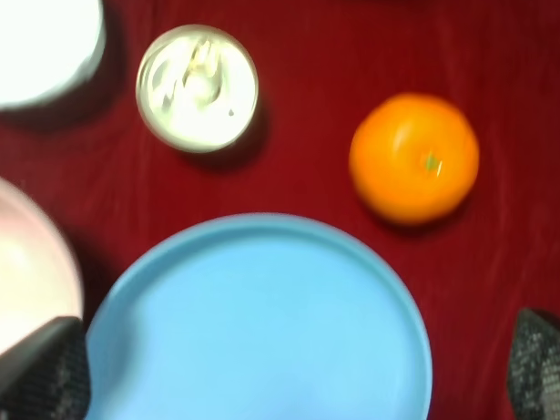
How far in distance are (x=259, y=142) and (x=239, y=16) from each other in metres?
0.078

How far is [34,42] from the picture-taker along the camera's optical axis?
30.7 centimetres

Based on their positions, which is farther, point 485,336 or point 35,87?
point 485,336

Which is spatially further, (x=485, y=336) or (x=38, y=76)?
(x=485, y=336)

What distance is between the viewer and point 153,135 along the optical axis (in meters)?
0.345

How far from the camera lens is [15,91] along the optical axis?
29.9cm

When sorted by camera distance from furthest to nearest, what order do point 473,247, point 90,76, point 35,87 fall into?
point 473,247 → point 90,76 → point 35,87

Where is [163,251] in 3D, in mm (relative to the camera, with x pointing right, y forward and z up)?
(-67, 320, -24)

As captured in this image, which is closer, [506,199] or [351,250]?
[351,250]

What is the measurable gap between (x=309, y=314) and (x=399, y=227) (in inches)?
3.27

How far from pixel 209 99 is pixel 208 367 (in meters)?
0.169

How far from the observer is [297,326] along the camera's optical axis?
0.361 m

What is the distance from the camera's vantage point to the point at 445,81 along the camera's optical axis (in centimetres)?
36.5

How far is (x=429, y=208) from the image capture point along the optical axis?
32.2 cm

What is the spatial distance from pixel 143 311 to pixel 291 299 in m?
0.094

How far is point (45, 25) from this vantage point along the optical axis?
308mm

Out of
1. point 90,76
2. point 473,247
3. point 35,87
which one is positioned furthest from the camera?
point 473,247

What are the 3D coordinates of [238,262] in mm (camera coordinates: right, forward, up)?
(-27, 353, -34)

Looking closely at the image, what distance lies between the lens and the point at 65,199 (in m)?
0.342

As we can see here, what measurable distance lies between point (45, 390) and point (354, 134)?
271 mm

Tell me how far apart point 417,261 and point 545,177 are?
4.13 inches

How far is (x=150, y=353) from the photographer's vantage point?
1.152 feet

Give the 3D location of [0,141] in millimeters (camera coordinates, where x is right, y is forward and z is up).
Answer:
(-167, 336, 41)
